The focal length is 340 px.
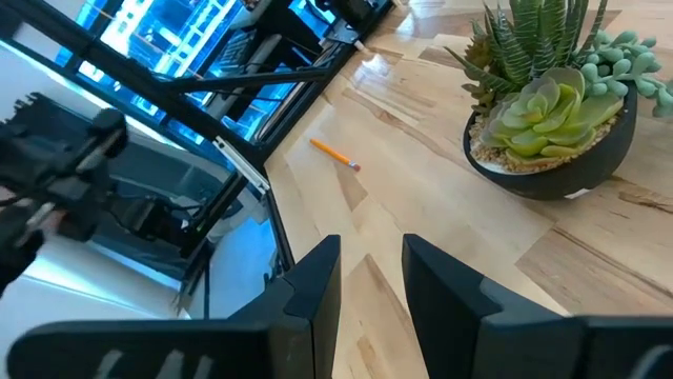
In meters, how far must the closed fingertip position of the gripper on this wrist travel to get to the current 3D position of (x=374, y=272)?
0.236

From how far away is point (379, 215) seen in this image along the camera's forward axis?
1.235ft

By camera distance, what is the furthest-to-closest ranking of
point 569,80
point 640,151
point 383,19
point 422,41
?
point 383,19 > point 422,41 > point 640,151 > point 569,80

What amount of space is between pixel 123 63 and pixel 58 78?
11.810 ft

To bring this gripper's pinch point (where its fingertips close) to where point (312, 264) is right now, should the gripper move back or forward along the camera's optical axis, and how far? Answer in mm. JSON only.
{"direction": "back", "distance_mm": 28}

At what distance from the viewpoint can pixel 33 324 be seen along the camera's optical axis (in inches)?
97.76

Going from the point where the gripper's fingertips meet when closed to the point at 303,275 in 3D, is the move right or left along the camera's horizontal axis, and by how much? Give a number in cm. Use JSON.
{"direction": "left", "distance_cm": 1.9}

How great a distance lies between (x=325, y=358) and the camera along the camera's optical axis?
73 millimetres

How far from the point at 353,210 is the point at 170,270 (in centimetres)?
327.0

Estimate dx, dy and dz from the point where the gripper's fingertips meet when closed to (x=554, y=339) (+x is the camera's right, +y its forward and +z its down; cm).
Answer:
(1.6, -6.7, 0.0)

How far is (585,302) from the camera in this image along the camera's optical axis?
0.661ft

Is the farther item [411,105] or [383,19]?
[383,19]

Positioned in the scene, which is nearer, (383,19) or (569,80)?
(569,80)

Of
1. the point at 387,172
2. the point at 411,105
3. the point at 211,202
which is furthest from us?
the point at 211,202

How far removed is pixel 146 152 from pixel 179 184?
0.836 feet

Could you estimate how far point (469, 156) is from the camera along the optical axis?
247 mm

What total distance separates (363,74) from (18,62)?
392.0 centimetres

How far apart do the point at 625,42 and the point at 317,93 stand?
0.555m

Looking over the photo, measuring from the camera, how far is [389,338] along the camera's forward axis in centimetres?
28.5

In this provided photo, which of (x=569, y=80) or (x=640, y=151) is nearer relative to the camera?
(x=569, y=80)

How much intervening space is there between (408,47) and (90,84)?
13.489 ft

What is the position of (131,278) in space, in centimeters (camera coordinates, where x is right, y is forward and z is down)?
(-183.1, 293.5, 76.4)

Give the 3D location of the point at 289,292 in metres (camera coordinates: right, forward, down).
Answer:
(-0.010, 0.067, 0.020)

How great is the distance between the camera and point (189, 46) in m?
3.257

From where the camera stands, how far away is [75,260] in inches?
104.88

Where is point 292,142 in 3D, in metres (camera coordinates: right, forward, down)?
(-0.098, 0.671, -0.094)

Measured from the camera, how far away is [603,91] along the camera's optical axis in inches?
7.46
